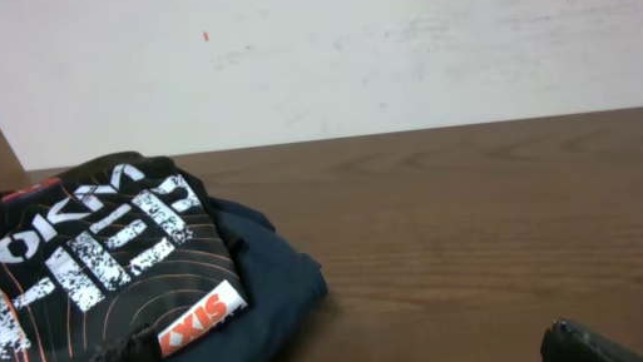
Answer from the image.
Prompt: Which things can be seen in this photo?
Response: Dark folded or bundled fabric, a brown wood-grain surface, a pale wall, and dark gripper tips at the bottom edge.

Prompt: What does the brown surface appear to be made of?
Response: Wood or wood-look laminate

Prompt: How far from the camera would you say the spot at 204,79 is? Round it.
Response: 0.60 metres

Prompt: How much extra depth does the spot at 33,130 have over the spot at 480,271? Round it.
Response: 0.33 metres

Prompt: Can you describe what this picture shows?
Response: Dark fabric, some of it printed with white lettering and an orange patch, lies bundled on the left of a brown wood-grain surface in front of a scuffed white wall.

